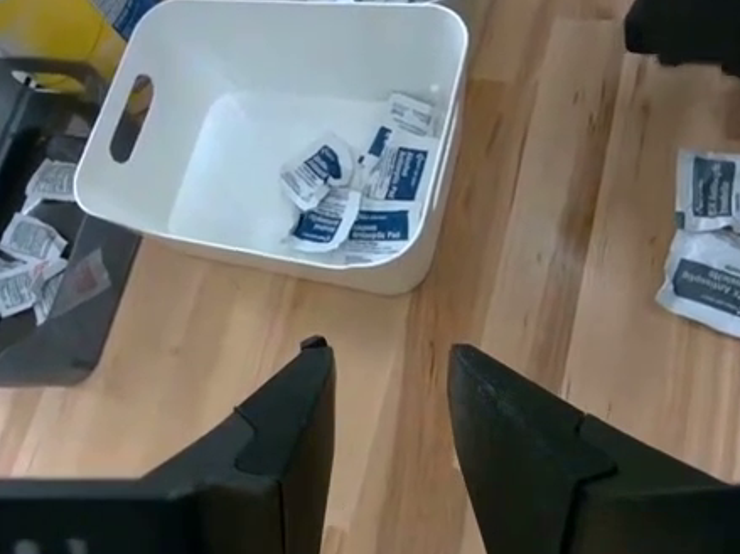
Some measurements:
What's the camera depth reading for the spot at pixel (x=466, y=314)?
A) 0.304 m B) 0.438 m
=> A
What's the straight distance from the spot at pixel (x=466, y=314) over to the spot at pixel (x=150, y=342)?
A) 0.060 m B) 0.359 m C) 0.197 m D) 0.109 m
=> C
Quick one: the spot at pixel (x=273, y=160) or the spot at pixel (x=193, y=521), which is farther out from the camera?
A) the spot at pixel (x=273, y=160) B) the spot at pixel (x=193, y=521)
=> A
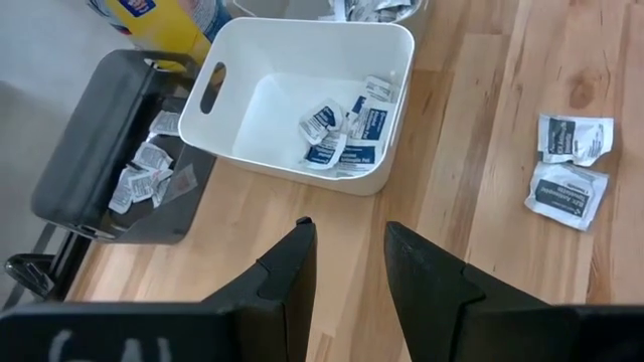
What's the camera depth reading for the spot at pixel (x=217, y=160)?
A) 1.603 m B) 0.777 m C) 0.377 m
=> C
What's the straight distance from the spot at pixel (x=380, y=146) over to the spot at pixel (x=446, y=144)?
A) 0.105 m B) 0.036 m C) 0.021 m D) 0.062 m
=> D
Quick one: the spot at pixel (x=125, y=56) or the spot at pixel (x=446, y=144), which is farther out from the camera?
A) the spot at pixel (x=125, y=56) B) the spot at pixel (x=446, y=144)
=> A
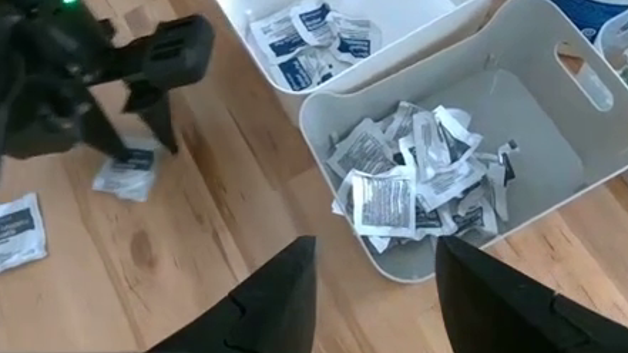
What's the camera depth reading for the spot at pixel (x=214, y=7)?
A) 0.433 m B) 0.923 m
=> A
What's the straight distance from the spot at pixel (x=214, y=7) over to the spot at pixel (x=356, y=77)?
A) 0.194 m B) 0.104 m
=> A
Quick one: the spot at pixel (x=282, y=56) or the spot at pixel (x=356, y=77), which is farther out from the camera?
A) the spot at pixel (x=282, y=56) B) the spot at pixel (x=356, y=77)
=> A
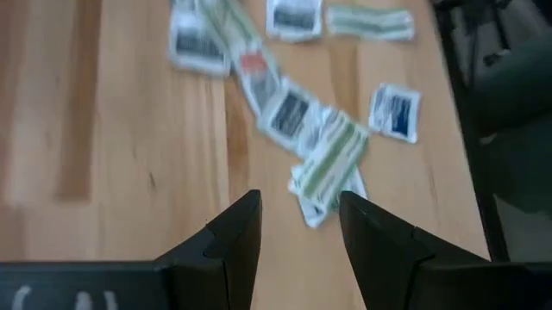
What's the camera depth reading for the spot at pixel (x=130, y=276)?
A) 0.033 m B) 0.017 m
=> A
What's the straight distance from the spot at pixel (x=130, y=276) over to the spot at pixel (x=410, y=27)?
A) 0.320 m B) 0.204 m
=> A
Quick one: the spot at pixel (x=410, y=27) or the spot at pixel (x=268, y=66), which is farther out from the camera?
A) the spot at pixel (x=410, y=27) B) the spot at pixel (x=268, y=66)
=> A
